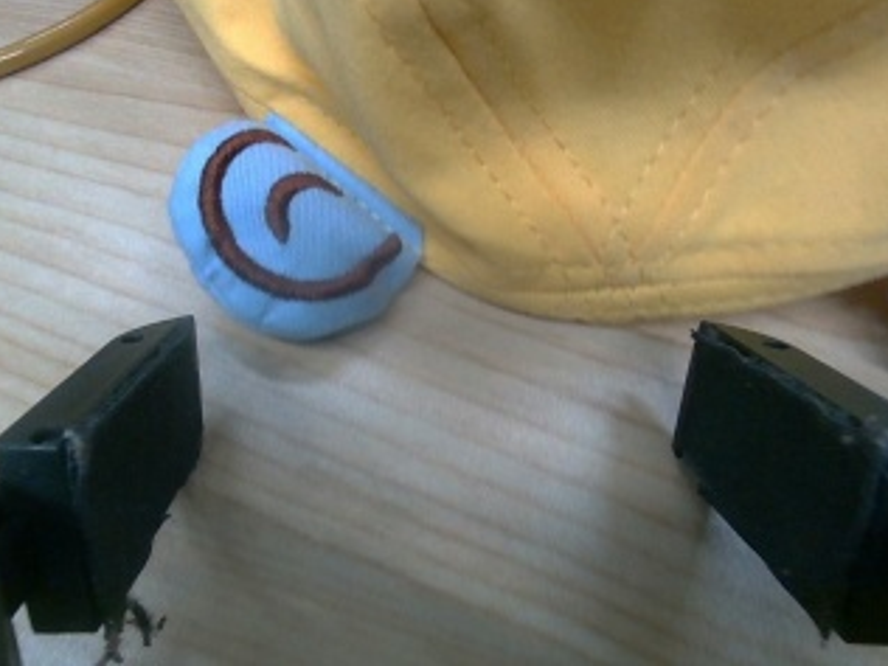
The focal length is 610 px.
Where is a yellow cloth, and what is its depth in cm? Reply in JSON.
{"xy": [667, 153], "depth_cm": 8.8}
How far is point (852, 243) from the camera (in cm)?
9.1
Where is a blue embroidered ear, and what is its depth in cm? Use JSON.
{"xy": [299, 243], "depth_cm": 10.2}
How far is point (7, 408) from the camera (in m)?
0.11
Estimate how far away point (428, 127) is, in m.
0.09
